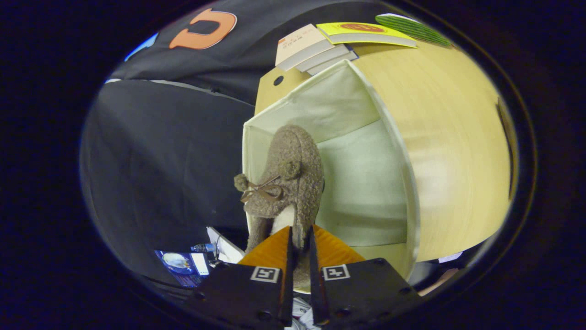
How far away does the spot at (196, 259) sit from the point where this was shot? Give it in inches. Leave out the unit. 22.0
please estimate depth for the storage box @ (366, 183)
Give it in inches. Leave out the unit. 10.4
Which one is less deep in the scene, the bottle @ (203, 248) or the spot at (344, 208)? spot at (344, 208)
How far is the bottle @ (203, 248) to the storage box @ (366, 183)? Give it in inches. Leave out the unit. 36.5
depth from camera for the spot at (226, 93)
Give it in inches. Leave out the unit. 32.2
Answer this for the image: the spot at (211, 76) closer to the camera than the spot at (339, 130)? No
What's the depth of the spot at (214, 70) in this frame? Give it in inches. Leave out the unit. 22.3
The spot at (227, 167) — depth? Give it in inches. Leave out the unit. 34.2
